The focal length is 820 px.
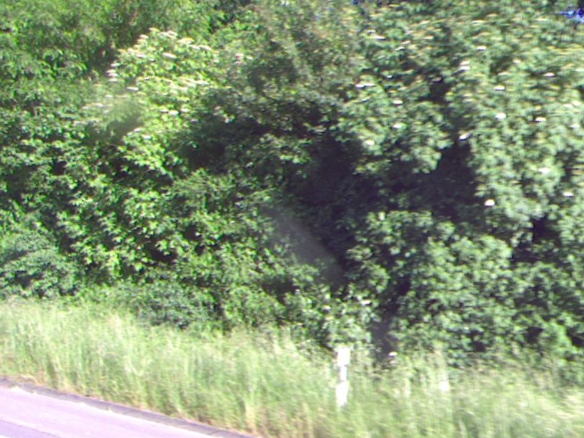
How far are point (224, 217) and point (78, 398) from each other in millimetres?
5069

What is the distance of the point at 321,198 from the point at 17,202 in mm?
9522

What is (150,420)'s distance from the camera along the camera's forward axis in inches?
479

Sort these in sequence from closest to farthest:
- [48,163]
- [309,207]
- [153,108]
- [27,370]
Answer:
1. [27,370]
2. [309,207]
3. [153,108]
4. [48,163]

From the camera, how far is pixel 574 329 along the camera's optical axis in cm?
1141

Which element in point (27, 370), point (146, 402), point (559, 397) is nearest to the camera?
point (559, 397)

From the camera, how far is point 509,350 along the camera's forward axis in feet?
39.3

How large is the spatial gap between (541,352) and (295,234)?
564 centimetres

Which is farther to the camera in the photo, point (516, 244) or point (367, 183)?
point (367, 183)

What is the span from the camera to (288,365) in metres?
12.2

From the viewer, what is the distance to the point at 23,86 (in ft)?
69.6

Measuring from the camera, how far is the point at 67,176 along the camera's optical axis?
20.9 meters

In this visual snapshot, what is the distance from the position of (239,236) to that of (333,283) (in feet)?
7.77

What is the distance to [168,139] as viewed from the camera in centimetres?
1755

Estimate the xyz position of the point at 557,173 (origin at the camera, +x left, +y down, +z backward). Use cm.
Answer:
(-392, -72, -1199)

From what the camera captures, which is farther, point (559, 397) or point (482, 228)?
point (482, 228)

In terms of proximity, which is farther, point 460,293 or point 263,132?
point 263,132

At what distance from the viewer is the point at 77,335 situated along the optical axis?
15.6 meters

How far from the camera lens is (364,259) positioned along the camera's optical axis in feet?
46.4

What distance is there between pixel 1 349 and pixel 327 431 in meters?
7.58

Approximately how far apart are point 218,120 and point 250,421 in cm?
756

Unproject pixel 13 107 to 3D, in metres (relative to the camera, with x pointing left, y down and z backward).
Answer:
(6.52, -2.47, -22.67)

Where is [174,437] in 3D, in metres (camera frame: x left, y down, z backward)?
(1.45, 2.64, -10.63)
